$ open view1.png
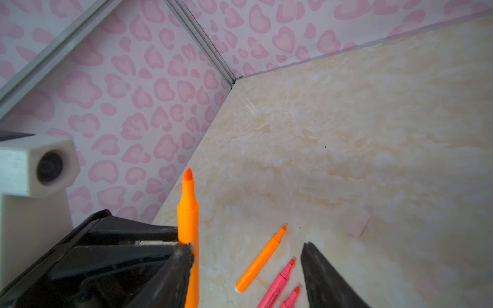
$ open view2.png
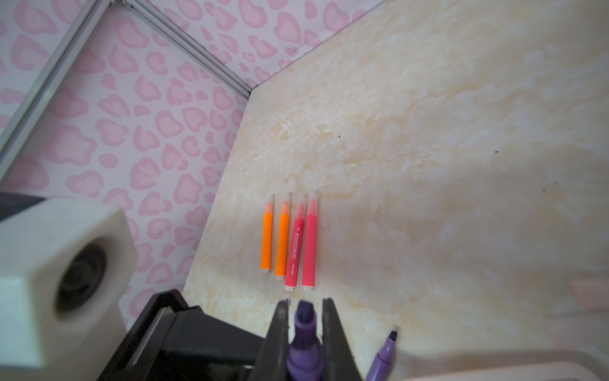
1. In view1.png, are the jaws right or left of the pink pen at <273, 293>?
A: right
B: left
B
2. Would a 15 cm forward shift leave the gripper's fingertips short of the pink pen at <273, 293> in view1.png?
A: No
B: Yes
A
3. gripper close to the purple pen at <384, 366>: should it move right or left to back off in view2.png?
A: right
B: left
B
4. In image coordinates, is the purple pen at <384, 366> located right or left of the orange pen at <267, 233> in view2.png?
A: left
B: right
B
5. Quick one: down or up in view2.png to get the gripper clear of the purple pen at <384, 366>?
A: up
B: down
A
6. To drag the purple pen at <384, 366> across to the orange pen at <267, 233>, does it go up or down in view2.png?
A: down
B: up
B
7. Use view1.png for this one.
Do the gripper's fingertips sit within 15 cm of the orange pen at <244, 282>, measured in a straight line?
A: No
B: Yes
A
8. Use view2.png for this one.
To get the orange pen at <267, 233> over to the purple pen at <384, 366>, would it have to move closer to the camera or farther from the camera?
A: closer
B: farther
A
